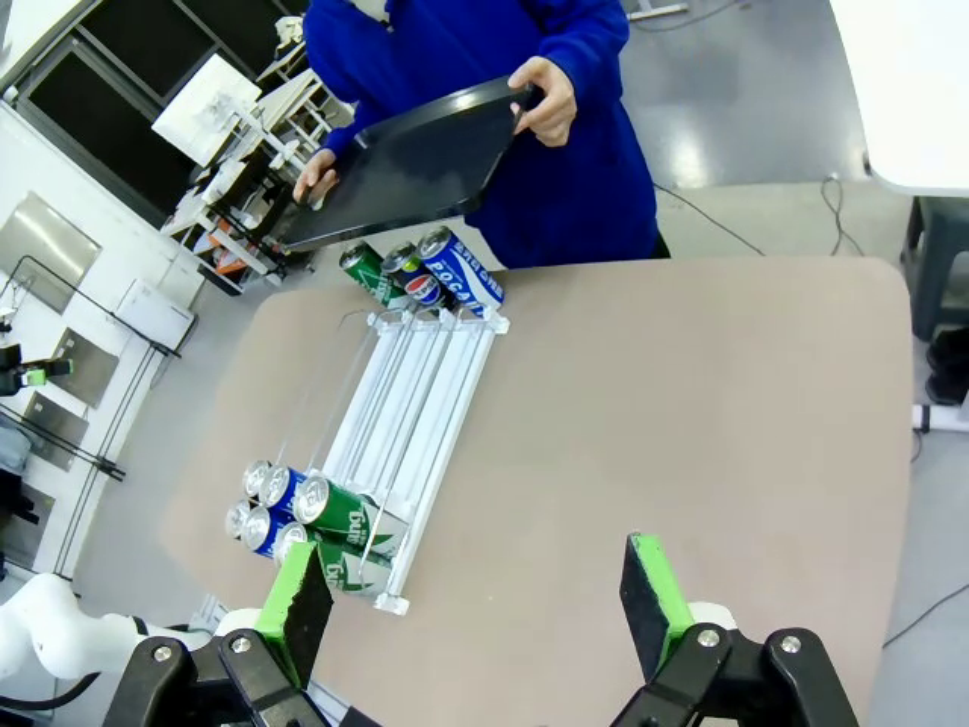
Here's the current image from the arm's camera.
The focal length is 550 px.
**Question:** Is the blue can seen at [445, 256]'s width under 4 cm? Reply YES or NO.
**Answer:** NO

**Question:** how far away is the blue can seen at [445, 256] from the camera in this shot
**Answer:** about 64.9 cm

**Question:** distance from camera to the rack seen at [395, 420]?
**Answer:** about 72.2 cm

